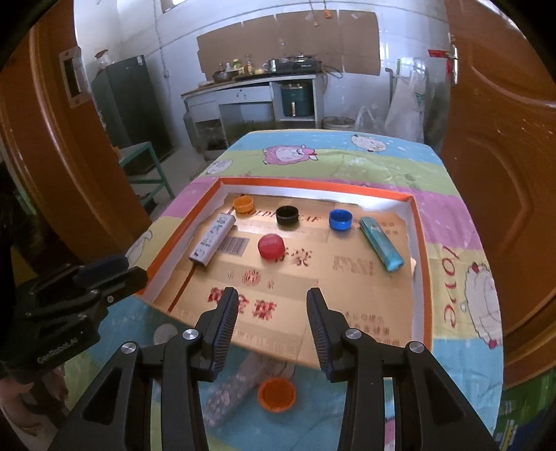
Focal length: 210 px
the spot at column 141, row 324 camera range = 8.0 inches
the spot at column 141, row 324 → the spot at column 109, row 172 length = 8.8 inches
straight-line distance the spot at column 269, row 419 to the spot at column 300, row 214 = 9.7 inches
